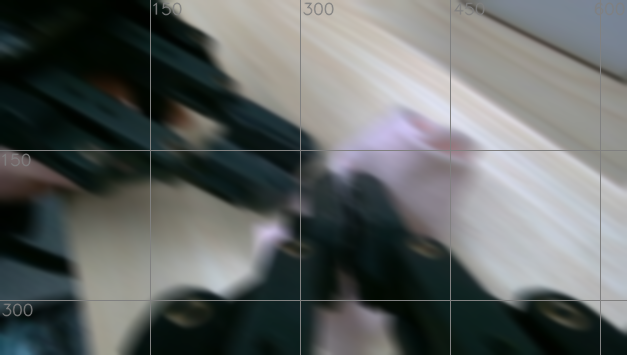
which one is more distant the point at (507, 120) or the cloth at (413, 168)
the point at (507, 120)
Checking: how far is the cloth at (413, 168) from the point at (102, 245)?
roughly 6.8in
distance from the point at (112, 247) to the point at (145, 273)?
roughly 1.1in
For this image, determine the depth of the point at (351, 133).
roughly 6.5in
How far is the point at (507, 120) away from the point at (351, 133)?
roughly 2.9in
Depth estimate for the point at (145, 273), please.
roughly 6.3in
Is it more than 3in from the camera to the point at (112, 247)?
yes
